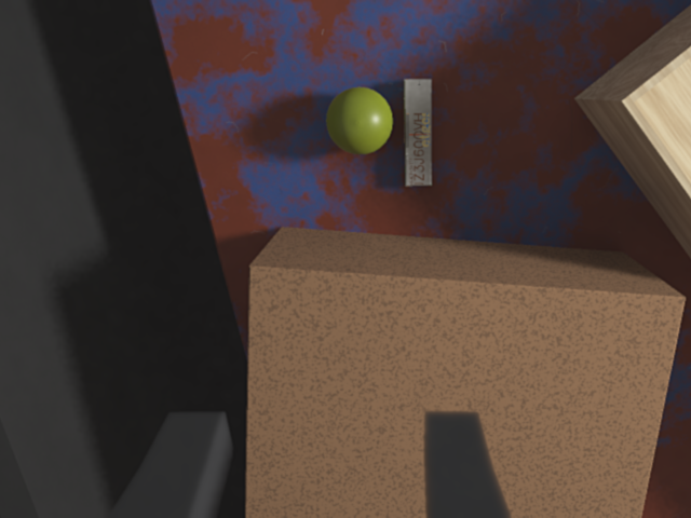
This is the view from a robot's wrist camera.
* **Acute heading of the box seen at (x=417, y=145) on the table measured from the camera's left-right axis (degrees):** 88°
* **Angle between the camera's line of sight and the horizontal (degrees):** 74°
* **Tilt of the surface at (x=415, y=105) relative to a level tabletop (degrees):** 0°
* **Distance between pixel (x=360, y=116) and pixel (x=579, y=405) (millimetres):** 203 mm
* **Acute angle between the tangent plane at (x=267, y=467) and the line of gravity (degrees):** 90°
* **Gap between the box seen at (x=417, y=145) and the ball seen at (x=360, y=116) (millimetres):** 8 mm
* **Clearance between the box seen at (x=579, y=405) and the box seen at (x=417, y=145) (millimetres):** 35 mm
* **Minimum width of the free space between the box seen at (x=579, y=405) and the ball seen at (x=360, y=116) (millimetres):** 53 mm
